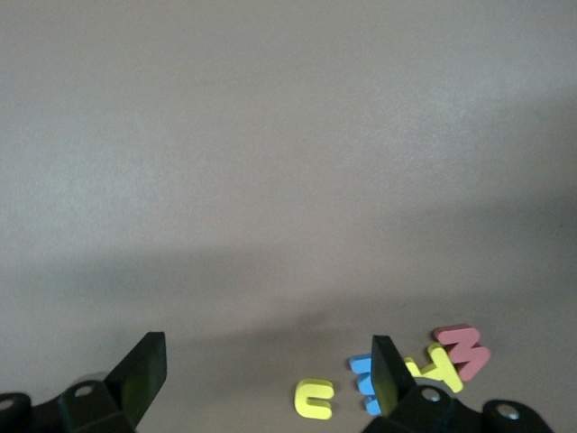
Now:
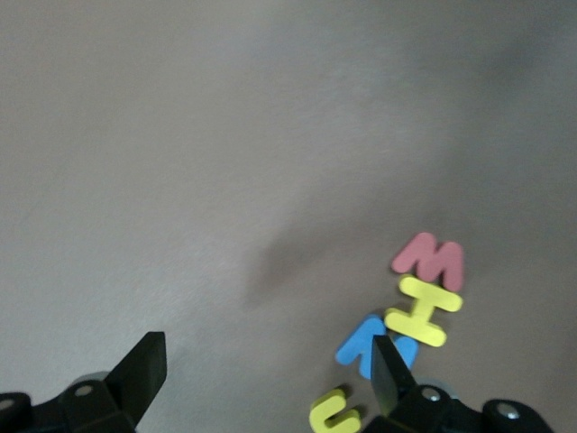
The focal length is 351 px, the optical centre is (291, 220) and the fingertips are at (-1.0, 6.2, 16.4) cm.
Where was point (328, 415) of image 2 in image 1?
[313, 395]
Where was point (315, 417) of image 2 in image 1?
[301, 390]
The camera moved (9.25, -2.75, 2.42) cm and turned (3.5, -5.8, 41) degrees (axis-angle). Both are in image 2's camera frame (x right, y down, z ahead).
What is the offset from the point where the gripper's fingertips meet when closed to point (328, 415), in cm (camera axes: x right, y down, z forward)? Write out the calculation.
Same point in image 1: (313, 395)
Lens distortion: small
Without the rotation = (313, 395) rotated by (-3.5, 5.8, -41) degrees = (472, 352)
Parallax in x = 472 - 328 = 144 px
Pixels from centre = 472 - 291 = 181 px
Depth = (focal length * move right - pixels from centre * move ahead) / parallax = (351 * 9.25 - 181 * 2.42) / 144 = (3246.75 - 438.02) / 144 = 2808.73 / 144 = 19.5 cm
Right of the camera ≈ 2.1 cm
Down from the camera ≈ 11.0 cm
From the fingertips = (right, down, depth) - fingertips = (2.1, 11.0, 19.5) - (-1.0, 6.2, 16.4) = (3.1, 4.8, 3.1) cm
Would the fingertips close on that exact spot? no
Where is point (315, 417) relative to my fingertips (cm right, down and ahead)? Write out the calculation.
Same point in image 1: (301, 390)
Lens distortion: small
Without the rotation = (301, 390) rotated by (-3.5, 5.8, -41) degrees = (458, 356)
Parallax in x = 458 - 315 = 143 px
Pixels from centre = 458 - 291 = 167 px
Depth = (focal length * move right - pixels from centre * move ahead) / parallax = (351 * 9.25 - 167 * 2.42) / 143 = (3246.75 - 404.14) / 143 = 2842.61 / 143 = 19.9 cm
Right of the camera = (x - centre x) * depth / focal length = (315 - 291) * 19.9 / 351 = 1.4 cm
Down from the camera = (y - centre y) * depth / focal length = (417 - 220) * 19.9 / 351 = 11.2 cm
From the fingertips = (right, down, depth) - fingertips = (1.4, 11.2, 19.9) - (-1.0, 6.2, 16.4) = (2.4, 5.0, 3.5) cm
Would the fingertips close on that exact spot? no
